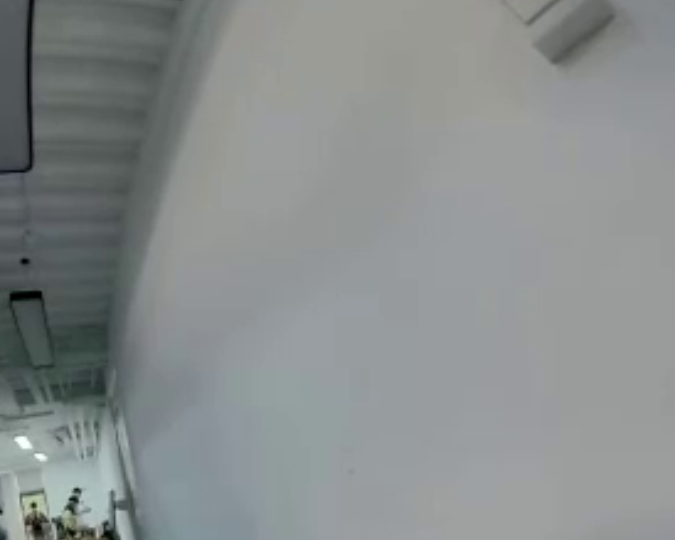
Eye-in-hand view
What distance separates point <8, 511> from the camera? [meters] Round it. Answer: 2.46
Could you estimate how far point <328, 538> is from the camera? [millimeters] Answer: 561
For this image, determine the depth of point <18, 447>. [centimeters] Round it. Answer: 294
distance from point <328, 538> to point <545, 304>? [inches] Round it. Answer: 21
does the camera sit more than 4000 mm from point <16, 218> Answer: No.
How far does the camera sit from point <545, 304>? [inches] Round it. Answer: 15
